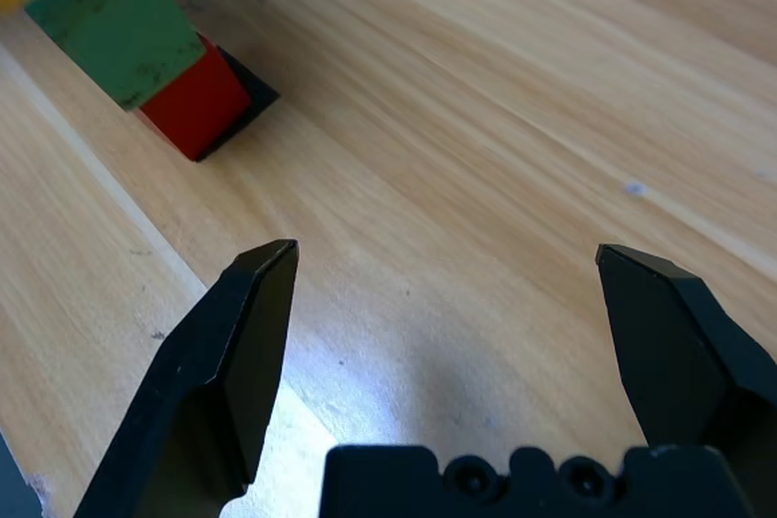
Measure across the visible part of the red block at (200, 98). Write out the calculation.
Real span ≈ 4.1 cm
Opposite edges: (166, 137), (230, 66)
Apparent span = √((230 − 166)² + (137 − 66)²) = 96 px
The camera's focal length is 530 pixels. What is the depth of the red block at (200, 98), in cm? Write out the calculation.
Depth = focal length × real span / apparent span = 530 × 4.1 / 96 = 22.6 cm
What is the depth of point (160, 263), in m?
0.223
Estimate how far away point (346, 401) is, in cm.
18.4
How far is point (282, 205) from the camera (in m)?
0.225
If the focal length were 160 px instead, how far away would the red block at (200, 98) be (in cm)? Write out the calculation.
Depth = focal length × real span / apparent span = 160 × 4.1 / 96 = 6.8 cm
